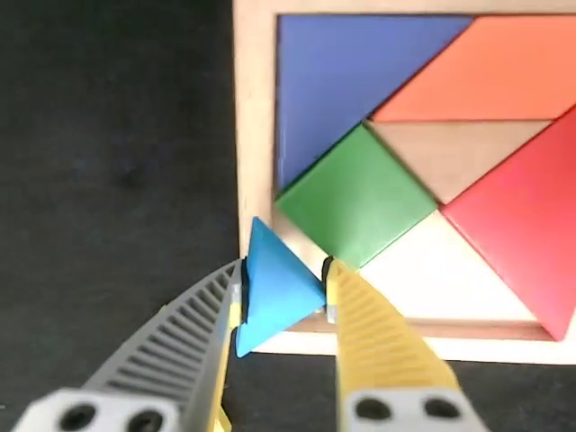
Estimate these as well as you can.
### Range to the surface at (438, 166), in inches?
Depth: 4.8 inches.

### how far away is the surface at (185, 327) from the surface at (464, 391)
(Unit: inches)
It's about 4.9 inches.

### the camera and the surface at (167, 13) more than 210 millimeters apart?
no

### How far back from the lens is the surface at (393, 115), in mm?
The surface at (393, 115) sits about 112 millimeters away.

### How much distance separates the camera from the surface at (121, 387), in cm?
Looks like 7.8 centimeters.

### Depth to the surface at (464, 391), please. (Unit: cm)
It's roughly 16.2 centimeters from the lens.

